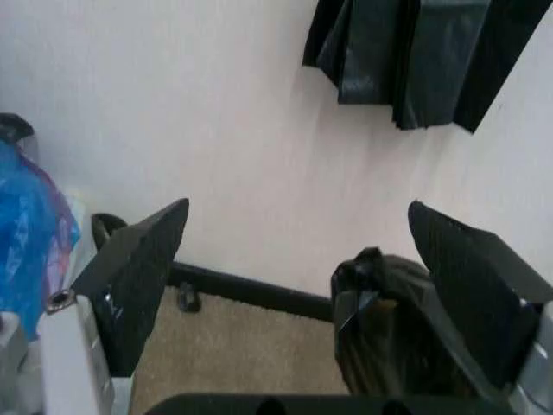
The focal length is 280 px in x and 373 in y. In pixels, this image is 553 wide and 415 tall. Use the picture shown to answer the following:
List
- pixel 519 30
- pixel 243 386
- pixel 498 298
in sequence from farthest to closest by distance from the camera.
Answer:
pixel 243 386 > pixel 519 30 > pixel 498 298

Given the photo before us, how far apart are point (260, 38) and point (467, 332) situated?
379mm

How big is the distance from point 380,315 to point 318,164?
0.725 feet

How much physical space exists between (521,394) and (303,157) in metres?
0.423

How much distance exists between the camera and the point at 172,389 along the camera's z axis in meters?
0.467

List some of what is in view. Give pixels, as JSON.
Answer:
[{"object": "bag", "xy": [384, 334]}]

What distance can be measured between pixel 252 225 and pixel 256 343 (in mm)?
185

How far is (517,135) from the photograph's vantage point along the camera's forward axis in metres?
0.479

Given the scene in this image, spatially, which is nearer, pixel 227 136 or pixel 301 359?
pixel 227 136

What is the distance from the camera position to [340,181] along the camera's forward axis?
506 mm

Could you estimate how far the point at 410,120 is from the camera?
0.401 meters

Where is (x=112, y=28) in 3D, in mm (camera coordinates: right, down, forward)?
(-223, -186, 378)

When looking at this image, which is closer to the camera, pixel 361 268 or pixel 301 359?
pixel 361 268

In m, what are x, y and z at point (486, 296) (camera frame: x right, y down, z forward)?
(0.061, 0.019, 0.081)

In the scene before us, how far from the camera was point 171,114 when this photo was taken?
1.429 ft

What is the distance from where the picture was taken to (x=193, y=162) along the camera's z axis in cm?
47.4

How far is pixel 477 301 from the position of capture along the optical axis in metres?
0.085

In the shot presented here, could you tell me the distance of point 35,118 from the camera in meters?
0.427
